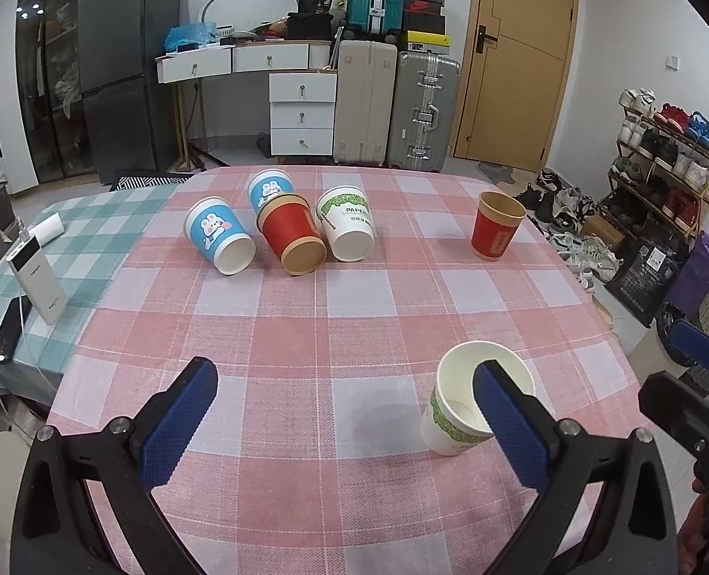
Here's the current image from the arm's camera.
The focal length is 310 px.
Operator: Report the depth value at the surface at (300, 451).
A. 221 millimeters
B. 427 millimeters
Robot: A
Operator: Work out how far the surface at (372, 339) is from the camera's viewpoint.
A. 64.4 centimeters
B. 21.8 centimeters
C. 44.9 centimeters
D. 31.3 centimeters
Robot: D
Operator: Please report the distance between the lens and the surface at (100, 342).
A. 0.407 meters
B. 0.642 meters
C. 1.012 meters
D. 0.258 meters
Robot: D
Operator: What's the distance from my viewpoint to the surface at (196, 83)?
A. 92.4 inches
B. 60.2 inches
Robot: B
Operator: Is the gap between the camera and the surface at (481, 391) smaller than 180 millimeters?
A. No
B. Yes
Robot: B
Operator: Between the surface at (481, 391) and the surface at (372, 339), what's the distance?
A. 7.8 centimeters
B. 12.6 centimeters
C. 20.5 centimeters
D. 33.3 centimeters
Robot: C
